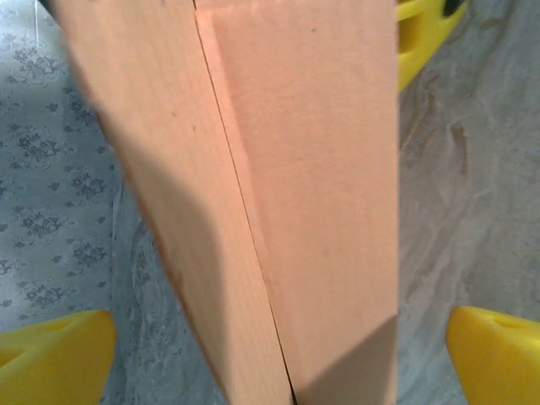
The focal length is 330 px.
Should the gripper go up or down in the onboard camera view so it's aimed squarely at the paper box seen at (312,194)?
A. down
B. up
B
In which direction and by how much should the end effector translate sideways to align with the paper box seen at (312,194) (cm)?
right: 0.8 centimeters
